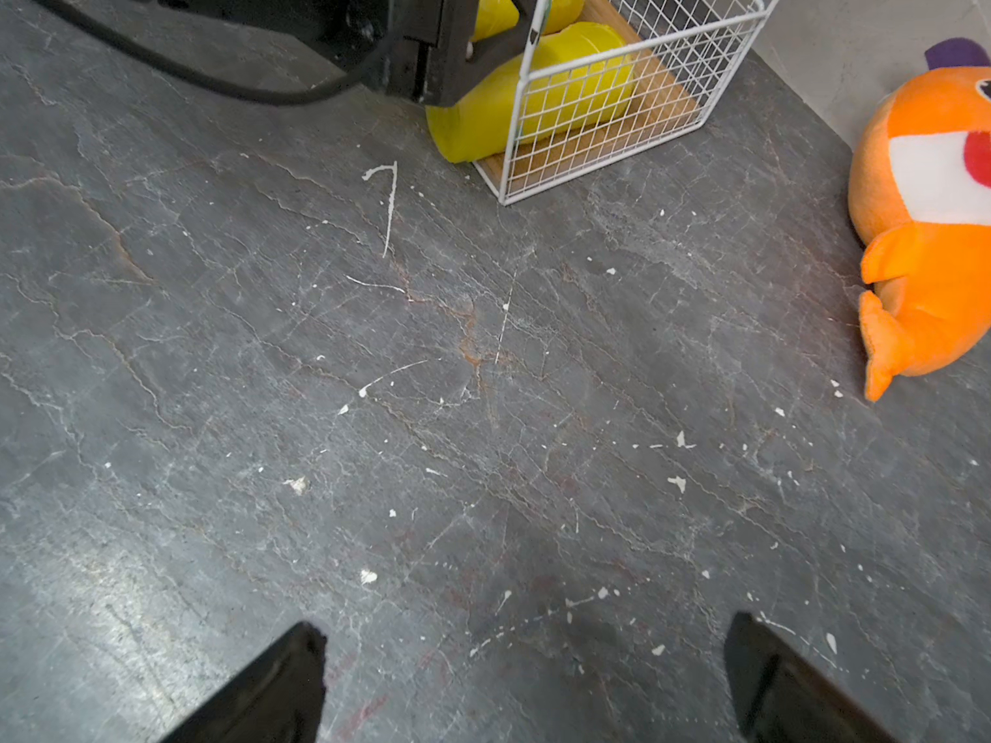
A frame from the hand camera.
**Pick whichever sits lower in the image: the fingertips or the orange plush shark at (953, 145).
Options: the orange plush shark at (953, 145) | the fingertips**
the fingertips

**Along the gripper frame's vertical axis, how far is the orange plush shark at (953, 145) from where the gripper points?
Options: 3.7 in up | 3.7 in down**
3.7 in up

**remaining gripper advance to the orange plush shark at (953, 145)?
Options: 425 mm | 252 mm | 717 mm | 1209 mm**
252 mm

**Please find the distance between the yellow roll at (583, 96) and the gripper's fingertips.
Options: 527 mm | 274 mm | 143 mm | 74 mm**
274 mm

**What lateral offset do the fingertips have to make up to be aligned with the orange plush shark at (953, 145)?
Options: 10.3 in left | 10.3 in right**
10.3 in right

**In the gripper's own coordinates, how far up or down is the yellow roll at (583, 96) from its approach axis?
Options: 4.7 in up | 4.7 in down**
4.7 in up

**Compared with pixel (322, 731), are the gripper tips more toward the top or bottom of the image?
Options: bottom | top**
top

